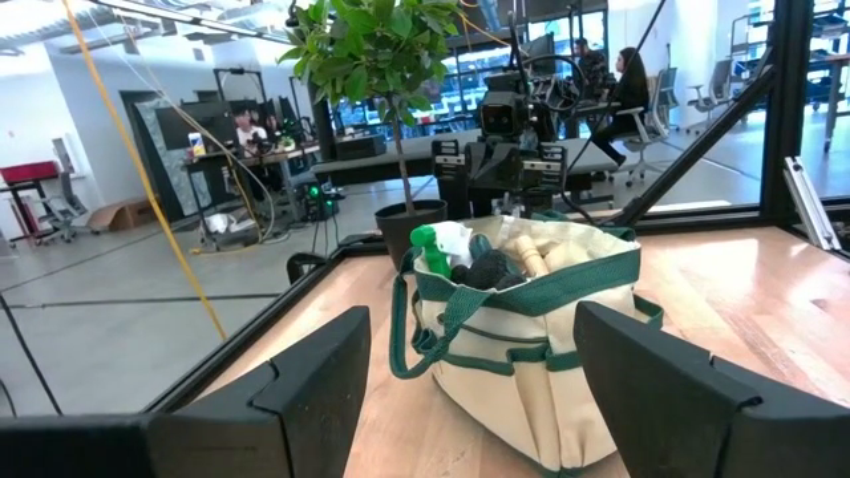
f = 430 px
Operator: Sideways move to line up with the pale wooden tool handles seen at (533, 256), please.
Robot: Right: 7.6 cm
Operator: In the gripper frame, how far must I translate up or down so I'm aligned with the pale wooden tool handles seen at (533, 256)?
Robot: Down: 7.8 cm
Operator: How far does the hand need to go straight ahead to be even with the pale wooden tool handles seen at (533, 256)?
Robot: 23.7 cm
